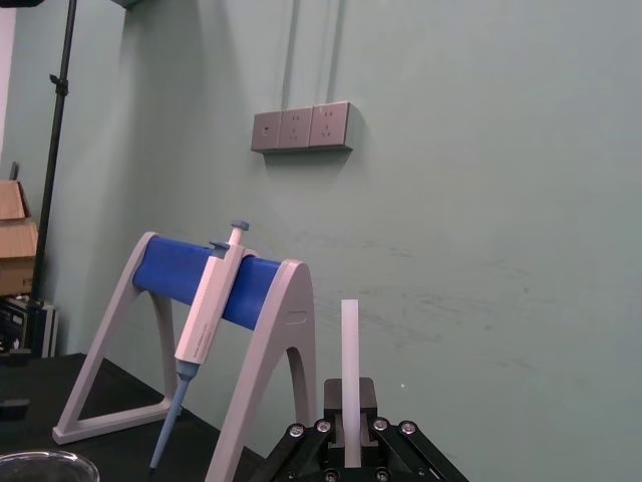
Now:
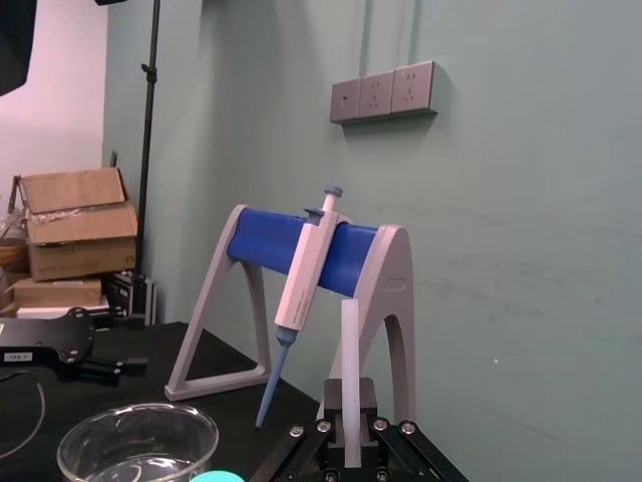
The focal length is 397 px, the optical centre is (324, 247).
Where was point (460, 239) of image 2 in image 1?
[372, 269]
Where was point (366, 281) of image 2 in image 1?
[267, 315]
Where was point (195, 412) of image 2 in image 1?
[74, 457]
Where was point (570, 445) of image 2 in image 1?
[465, 462]
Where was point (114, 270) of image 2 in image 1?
[7, 294]
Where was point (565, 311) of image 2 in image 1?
[461, 338]
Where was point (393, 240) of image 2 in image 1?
[294, 275]
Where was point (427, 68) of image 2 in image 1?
[343, 108]
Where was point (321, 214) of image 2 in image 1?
[226, 247]
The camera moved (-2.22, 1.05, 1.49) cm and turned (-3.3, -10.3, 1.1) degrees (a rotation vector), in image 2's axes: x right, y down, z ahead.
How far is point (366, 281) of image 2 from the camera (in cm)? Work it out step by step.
Match in image 1: (267, 315)
Lens distortion: small
Corrected for the turn = (267, 315) rotated by (3.3, 10.3, -1.1) degrees = (340, 291)
Parallax in x = 340 − 366 = -26 px
Pixels from centre = 340 − 324 = 16 px
Depth = (focal length × move right − pixels from centre × move ahead) ÷ parallax = (397 × (-2.22) − 16 × 1.49) ÷ (-26) = (-881.34 − 23.84) ÷ (-26) = -905.18 ÷ (-26) = 34.8 cm
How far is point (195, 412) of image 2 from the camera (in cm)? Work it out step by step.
Match in image 1: (74, 457)
Lens distortion: small
Corrected for the turn = (74, 457) rotated by (3.3, 10.3, -1.1) degrees = (173, 416)
Parallax in x = 173 − 195 = -22 px
Pixels from centre = 173 − 324 = -151 px
Depth = (focal length × move right − pixels from centre × move ahead) ÷ parallax = (397 × (-2.22) − (-151) × 1.49) ÷ (-22) = (-881.34 − (-224.99)) ÷ (-22) = -656.35 ÷ (-22) = 29.8 cm
